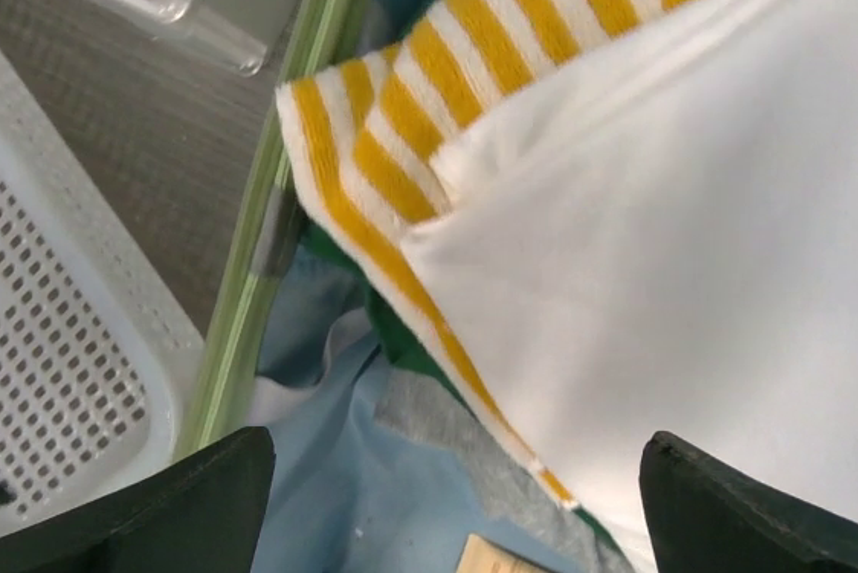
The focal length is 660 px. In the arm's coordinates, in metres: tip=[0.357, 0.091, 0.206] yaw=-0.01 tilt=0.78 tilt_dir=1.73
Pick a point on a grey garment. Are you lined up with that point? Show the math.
Grey garment: at (420, 410)
Spot straight below the gripper: (487, 396)
Offset right in the image ~ -0.042 m
Offset up in the image ~ -0.020 m
Image right, in the arm's axes = (cos(yaw), sin(yaw)) = (cos(-0.01), sin(-0.01)) = (1.000, -0.010)
Image up, in the arm's axes = (-sin(yaw), cos(yaw)) = (0.010, 1.000)
Move = offset right * image right + offset up * image up = -0.042 * (1.000, -0.010) + (-0.020) * (0.010, 1.000) = (-0.042, -0.020) m
Target = tip + move = (0.357, 0.091) + (-0.042, -0.020) = (0.315, 0.071) m
Length of the move = sqrt((-0.042)**2 + (-0.020)**2) = 0.047 m
Lined up (within 0.02 m)? 0.047 >= 0.02, so no
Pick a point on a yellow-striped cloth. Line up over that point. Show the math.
Yellow-striped cloth: at (370, 115)
Spot straight below the gripper: (487, 396)
Offset right in the image ~ -0.035 m
Offset up in the image ~ 0.087 m
Image right, in the arm's axes = (cos(yaw), sin(yaw)) = (cos(-0.01), sin(-0.01)) = (1.000, -0.010)
Image up, in the arm's axes = (-sin(yaw), cos(yaw)) = (0.010, 1.000)
Move = offset right * image right + offset up * image up = -0.035 * (1.000, -0.010) + 0.087 * (0.010, 1.000) = (-0.034, 0.087) m
Target = tip + move = (0.357, 0.091) + (-0.034, 0.087) = (0.323, 0.178) m
Length of the move = sqrt((-0.034)**2 + 0.087**2) = 0.093 m
Lined up before the move (within 0.02 m)? 0.093 >= 0.02, so no
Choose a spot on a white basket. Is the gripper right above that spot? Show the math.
White basket: at (16, 341)
Spot straight below the gripper: (487, 396)
Offset right in the image ~ -0.309 m
Offset up in the image ~ 0.004 m
Image right, in the arm's axes = (cos(yaw), sin(yaw)) = (cos(-0.01), sin(-0.01)) = (1.000, -0.010)
Image up, in the arm's axes = (-sin(yaw), cos(yaw)) = (0.010, 1.000)
Move = offset right * image right + offset up * image up = -0.309 * (1.000, -0.010) + 0.004 * (0.010, 1.000) = (-0.309, 0.007) m
Target = tip + move = (0.357, 0.091) + (-0.309, 0.007) = (0.048, 0.098) m
Length of the move = sqrt((-0.309)**2 + 0.007**2) = 0.309 m
Lined up (within 0.02 m)? 0.309 >= 0.02, so no
